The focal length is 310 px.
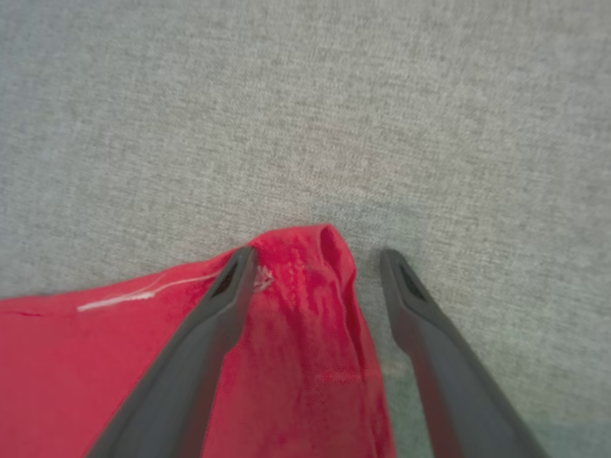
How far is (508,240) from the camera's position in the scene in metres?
0.09

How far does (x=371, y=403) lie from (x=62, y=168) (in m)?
0.14

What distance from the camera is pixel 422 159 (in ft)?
0.30

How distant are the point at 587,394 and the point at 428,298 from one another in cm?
5.6

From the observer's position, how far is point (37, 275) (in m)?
0.12

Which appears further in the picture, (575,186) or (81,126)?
(81,126)

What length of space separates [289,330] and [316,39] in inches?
3.67

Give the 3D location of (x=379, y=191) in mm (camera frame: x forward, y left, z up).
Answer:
(94, -22, 11)

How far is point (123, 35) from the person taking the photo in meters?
0.11

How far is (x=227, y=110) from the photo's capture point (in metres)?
0.10

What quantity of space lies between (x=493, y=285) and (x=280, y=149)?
75 millimetres

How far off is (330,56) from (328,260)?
0.211 feet

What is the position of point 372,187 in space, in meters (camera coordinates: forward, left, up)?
(0.095, -0.020, 0.012)

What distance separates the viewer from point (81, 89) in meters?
0.11

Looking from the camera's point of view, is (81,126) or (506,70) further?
(81,126)

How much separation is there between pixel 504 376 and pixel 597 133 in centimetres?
7.4

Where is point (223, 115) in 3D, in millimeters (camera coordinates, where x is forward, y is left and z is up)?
(103, 27, 38)

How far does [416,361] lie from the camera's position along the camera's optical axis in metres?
0.07

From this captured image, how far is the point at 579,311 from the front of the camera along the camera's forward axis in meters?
0.09

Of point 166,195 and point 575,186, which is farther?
point 166,195

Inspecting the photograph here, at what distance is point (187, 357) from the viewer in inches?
2.71
